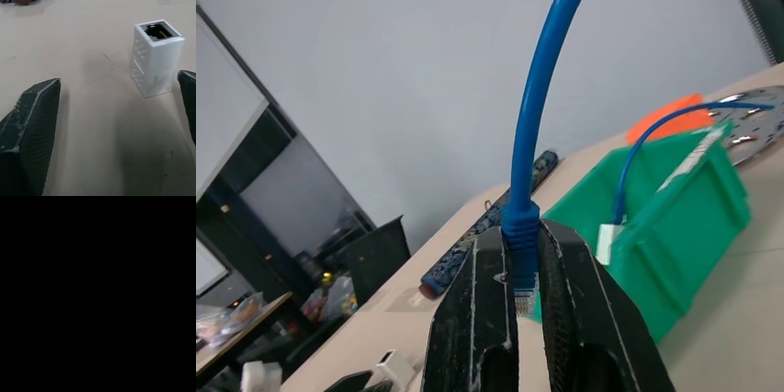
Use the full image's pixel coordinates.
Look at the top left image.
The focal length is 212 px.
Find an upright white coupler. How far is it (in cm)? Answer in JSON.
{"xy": [156, 56], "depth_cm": 9.6}
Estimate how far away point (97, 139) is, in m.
0.096
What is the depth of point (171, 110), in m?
0.107
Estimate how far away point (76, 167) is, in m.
0.087
